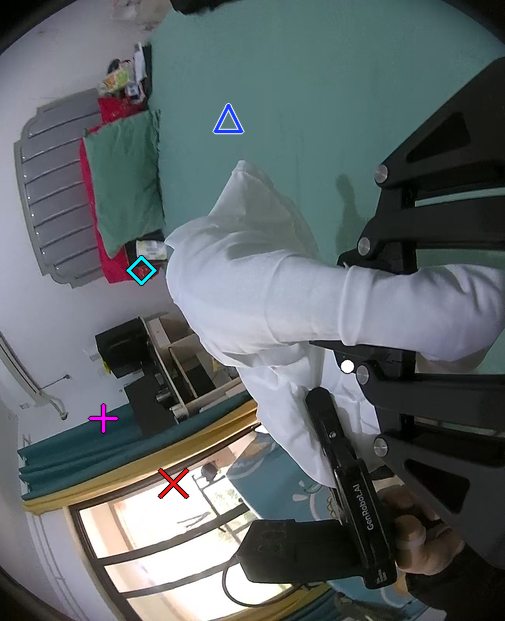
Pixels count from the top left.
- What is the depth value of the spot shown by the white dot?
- roughly 9.3cm
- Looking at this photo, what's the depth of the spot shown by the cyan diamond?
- roughly 127.3cm
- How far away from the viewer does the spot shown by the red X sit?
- roughly 227.1cm
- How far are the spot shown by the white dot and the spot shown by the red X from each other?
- roughly 323.7cm
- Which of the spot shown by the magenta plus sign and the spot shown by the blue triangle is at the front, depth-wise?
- the spot shown by the blue triangle
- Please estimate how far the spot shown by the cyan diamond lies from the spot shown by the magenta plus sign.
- roughly 127.7cm
